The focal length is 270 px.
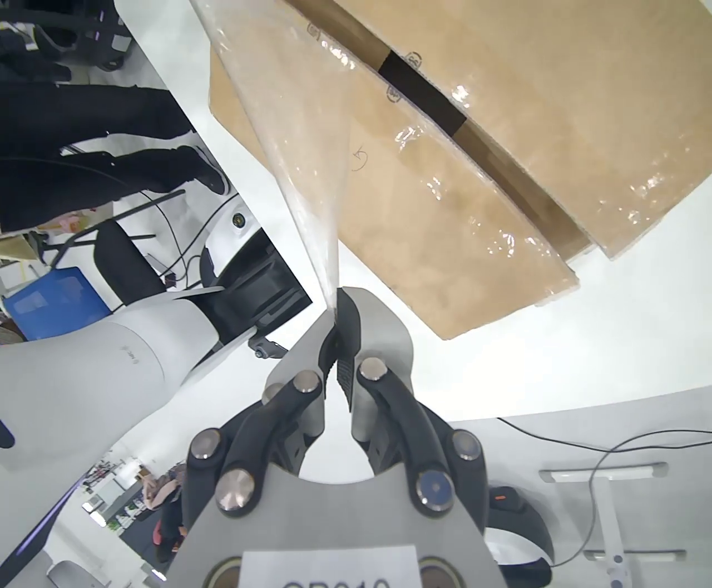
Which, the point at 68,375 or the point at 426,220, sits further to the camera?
the point at 68,375

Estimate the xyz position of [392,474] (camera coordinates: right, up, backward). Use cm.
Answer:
(1.0, -4.2, -6.2)

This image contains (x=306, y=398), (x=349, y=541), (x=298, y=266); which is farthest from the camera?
(x=298, y=266)

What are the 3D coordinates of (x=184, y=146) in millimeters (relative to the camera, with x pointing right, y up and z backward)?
(-658, 596, -1030)

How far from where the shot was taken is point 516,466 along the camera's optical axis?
4.540 ft

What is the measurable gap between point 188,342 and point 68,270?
1023mm

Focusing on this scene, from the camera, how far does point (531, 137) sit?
5.21 inches

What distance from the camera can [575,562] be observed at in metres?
1.419

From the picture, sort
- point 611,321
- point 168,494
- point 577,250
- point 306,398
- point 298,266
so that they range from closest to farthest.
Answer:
point 306,398, point 577,250, point 611,321, point 298,266, point 168,494

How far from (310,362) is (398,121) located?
5.98 inches

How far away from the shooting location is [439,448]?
0.066 metres

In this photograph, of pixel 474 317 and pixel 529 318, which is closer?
pixel 474 317

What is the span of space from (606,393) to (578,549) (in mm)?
1970

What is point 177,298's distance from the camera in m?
0.613

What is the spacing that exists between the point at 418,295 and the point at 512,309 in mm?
73

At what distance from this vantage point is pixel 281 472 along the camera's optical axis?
61 millimetres

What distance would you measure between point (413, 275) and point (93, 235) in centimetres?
142.3

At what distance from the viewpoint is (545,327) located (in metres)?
0.351

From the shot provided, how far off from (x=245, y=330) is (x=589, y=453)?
163.3cm

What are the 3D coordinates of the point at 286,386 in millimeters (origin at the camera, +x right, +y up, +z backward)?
(-19, -28, -81)

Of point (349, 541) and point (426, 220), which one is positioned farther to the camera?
point (426, 220)

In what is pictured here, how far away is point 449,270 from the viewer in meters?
0.200

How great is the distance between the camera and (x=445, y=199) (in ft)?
0.559
